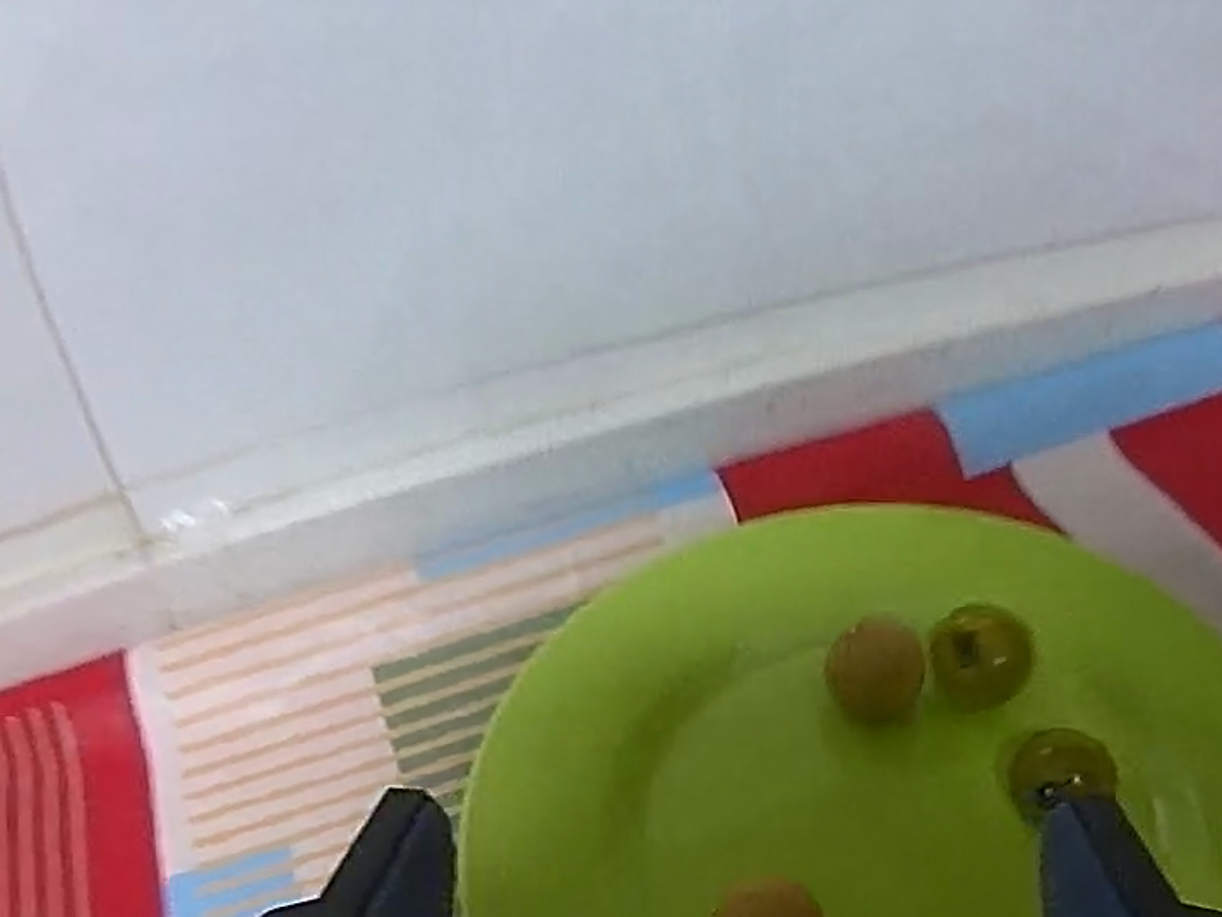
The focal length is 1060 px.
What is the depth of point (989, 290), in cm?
37.9
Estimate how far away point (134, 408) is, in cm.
27.2
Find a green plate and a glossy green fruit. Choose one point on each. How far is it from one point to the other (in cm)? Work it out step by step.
Green plate: pixel (1207, 746), depth: about 26.4 cm
Glossy green fruit: pixel (979, 652), depth: about 27.8 cm
Offset in the image plane: about 6.8 cm
Depth offset = 27.8 - 26.4 = 1.4 cm
Straight-line distance = sqrt(offset in the image plane^2 + depth offset^2) = sqrt(6.8^2 + 1.4^2) = 6.9 cm
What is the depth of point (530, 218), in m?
0.294
